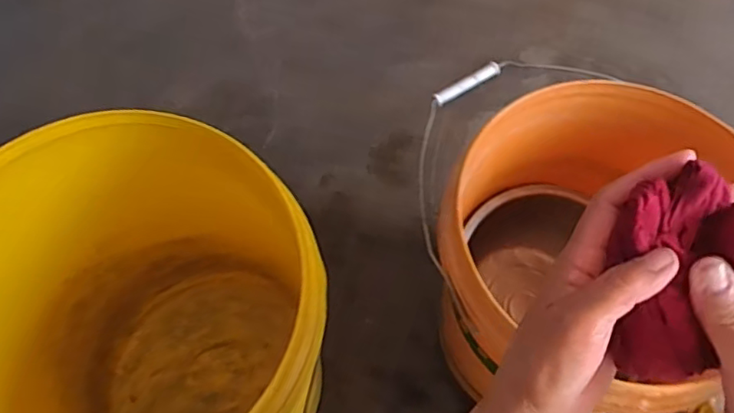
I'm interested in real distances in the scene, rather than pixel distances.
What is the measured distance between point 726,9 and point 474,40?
47.5cm

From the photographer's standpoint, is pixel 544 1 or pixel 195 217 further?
pixel 544 1

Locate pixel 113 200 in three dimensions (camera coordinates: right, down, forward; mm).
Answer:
(-269, -6, 643)

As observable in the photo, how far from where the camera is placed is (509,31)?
1034mm

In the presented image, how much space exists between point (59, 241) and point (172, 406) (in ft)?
0.899

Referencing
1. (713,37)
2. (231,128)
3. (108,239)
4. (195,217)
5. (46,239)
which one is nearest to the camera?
(46,239)

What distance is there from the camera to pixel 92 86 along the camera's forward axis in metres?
1.029

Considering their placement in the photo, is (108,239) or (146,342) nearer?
(108,239)

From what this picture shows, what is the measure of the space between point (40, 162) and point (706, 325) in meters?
0.531

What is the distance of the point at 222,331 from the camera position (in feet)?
2.697

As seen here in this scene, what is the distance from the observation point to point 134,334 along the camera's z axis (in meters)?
0.789

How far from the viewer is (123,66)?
3.429 feet

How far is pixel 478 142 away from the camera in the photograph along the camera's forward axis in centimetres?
54.6

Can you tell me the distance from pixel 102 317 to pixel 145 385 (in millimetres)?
115

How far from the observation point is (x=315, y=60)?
3.275ft

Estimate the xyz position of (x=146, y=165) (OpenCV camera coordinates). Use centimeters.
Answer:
(-23.6, -4.4, 65.0)

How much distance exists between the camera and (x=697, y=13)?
1067 millimetres

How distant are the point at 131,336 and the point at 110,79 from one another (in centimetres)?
48.2

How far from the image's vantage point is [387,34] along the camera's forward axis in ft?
3.365

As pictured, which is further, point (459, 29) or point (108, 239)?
point (459, 29)

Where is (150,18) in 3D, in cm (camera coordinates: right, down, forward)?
(-38.3, -33.2, 108.4)

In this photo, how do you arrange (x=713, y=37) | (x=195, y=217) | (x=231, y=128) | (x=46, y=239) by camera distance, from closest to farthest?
(x=46, y=239)
(x=195, y=217)
(x=231, y=128)
(x=713, y=37)

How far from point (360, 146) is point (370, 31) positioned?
8.57 inches
